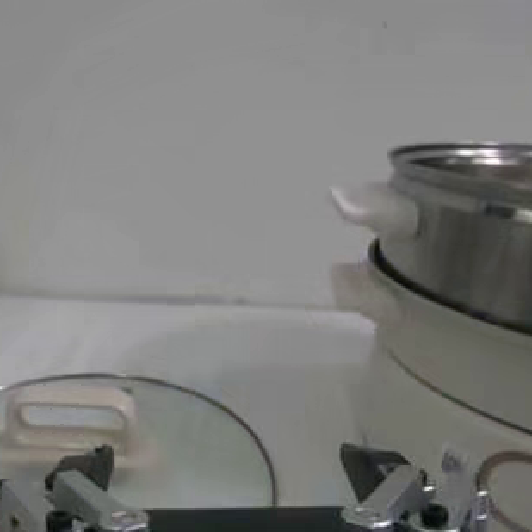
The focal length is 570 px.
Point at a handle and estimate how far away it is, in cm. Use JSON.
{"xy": [372, 205], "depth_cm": 35.1}
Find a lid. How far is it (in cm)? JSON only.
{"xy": [191, 462], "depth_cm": 42.1}
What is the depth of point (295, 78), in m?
0.618
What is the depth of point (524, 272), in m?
0.284
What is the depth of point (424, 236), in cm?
33.1
